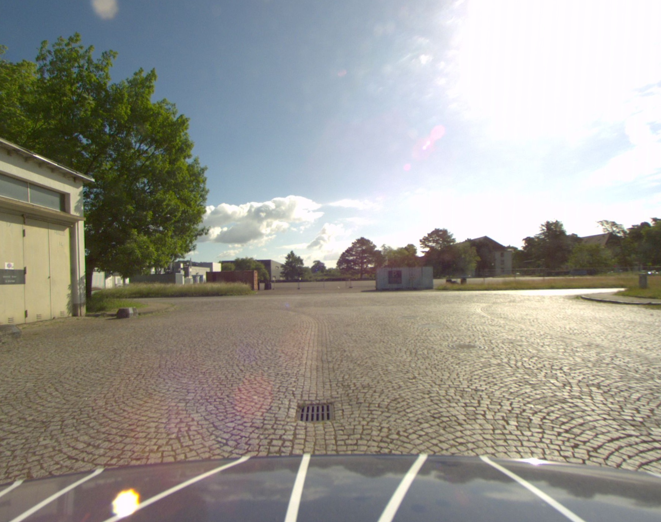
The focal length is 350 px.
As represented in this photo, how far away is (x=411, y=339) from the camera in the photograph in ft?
28.9

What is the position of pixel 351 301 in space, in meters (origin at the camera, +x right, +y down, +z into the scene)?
(1.25, 2.66, 22.60)

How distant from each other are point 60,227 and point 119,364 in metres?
9.12

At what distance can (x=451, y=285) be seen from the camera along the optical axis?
127 ft

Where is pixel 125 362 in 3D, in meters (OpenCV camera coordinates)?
(-4.05, 1.98, 6.39)

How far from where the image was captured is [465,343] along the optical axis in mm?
8170

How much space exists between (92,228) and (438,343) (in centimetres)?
1860

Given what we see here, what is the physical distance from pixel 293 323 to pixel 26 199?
992 cm

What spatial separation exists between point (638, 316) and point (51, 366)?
55.7 ft

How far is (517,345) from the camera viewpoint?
8.14 m

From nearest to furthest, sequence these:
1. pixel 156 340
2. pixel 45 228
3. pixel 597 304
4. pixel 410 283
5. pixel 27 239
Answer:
pixel 156 340 < pixel 27 239 < pixel 45 228 < pixel 597 304 < pixel 410 283

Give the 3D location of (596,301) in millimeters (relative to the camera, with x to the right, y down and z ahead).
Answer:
(13619, 2178, 18761)

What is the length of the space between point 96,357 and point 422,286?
35.9 meters

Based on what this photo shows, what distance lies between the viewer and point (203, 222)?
2222 cm

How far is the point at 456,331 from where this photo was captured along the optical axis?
10.1 metres

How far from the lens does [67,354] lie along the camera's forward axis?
6955 millimetres

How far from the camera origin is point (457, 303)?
63.1 feet

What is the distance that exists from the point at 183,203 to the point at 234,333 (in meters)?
13.4

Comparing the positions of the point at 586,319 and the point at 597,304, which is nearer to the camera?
the point at 586,319

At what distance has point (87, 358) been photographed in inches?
263

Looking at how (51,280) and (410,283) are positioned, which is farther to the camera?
(410,283)

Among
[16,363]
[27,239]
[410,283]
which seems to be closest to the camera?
[16,363]

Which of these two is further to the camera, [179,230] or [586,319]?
[179,230]
